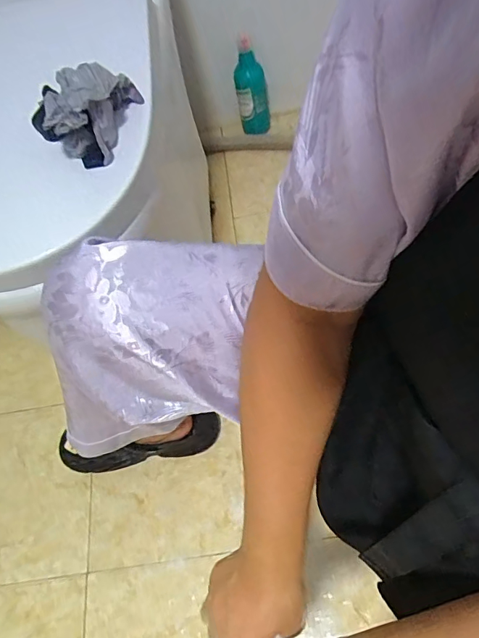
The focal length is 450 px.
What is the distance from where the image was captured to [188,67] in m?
1.055

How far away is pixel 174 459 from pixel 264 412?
518mm

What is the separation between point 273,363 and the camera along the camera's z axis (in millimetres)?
314

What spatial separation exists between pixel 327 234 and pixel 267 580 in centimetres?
28.7

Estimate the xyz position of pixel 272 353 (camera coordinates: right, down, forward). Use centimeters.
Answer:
(2.4, 2.6, 31.2)

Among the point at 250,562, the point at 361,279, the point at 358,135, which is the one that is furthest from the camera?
the point at 250,562

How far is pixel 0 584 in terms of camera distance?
717 millimetres

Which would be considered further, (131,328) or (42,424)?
(42,424)

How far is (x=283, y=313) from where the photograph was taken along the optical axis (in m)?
0.308

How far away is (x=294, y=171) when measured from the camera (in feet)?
0.852

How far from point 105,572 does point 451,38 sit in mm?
800

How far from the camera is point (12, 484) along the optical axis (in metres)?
0.811

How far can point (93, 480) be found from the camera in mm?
791

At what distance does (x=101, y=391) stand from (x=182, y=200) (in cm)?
82.6

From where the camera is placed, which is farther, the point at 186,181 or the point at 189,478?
the point at 186,181

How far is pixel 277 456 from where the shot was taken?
334mm

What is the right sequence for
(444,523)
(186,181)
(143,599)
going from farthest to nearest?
(186,181), (143,599), (444,523)

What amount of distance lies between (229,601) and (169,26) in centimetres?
85.0

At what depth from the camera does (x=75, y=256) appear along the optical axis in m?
0.363

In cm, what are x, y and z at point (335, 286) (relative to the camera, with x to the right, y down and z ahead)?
(5.9, -1.7, 27.4)

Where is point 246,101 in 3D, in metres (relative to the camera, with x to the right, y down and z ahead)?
(0.023, -0.498, 1.121)

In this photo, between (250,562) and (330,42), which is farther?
(250,562)

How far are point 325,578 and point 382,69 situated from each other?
2.258ft
